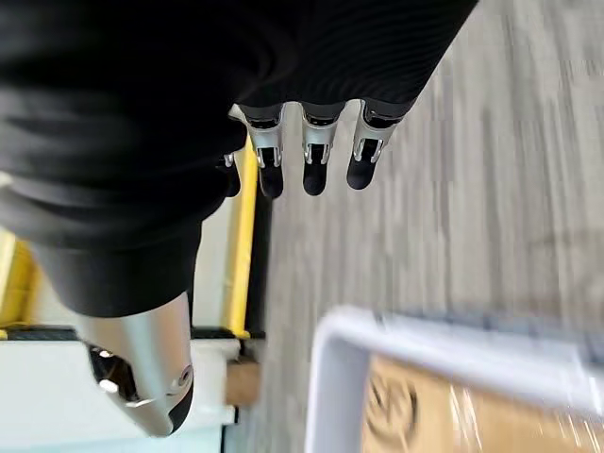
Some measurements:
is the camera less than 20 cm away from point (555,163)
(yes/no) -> no
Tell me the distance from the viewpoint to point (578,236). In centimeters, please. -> about 44 cm
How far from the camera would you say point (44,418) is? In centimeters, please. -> about 139 cm
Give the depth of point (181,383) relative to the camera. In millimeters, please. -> about 89 mm
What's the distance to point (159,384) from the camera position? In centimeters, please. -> about 8 cm
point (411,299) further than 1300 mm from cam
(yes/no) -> no
